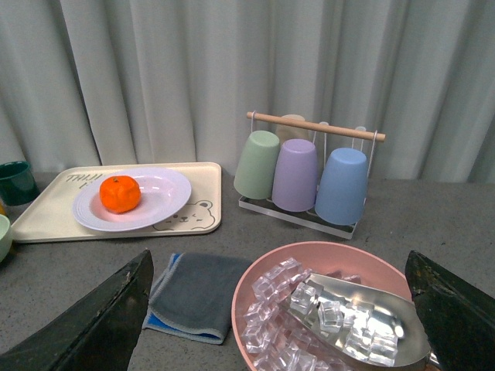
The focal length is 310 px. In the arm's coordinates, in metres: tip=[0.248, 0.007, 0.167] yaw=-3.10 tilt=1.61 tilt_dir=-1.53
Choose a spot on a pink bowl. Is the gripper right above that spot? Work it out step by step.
Pink bowl: pixel (322, 256)
Where the gripper would land: below the image
Gap right in the image ≈ 0.079 m
Gap up in the image ≈ 0.227 m
Image right, in the arm's axes = (cos(yaw), sin(yaw)) = (cos(-3.10), sin(-3.10)) = (-0.999, -0.042)
Image up, in the arm's axes = (-sin(yaw), cos(yaw)) = (0.042, -0.999)
Move = gap right * image right + gap up * image up = 0.079 * (-0.999, -0.042) + 0.227 * (0.042, -0.999) = (-0.069, -0.230) m
Target = tip + move = (0.248, 0.007) + (-0.069, -0.230) = (0.179, -0.223) m
Length of the move = sqrt((-0.069)^2 + (-0.230)^2) = 0.240 m
Lined up (within 0.02 m)? 0.240 >= 0.02, so no
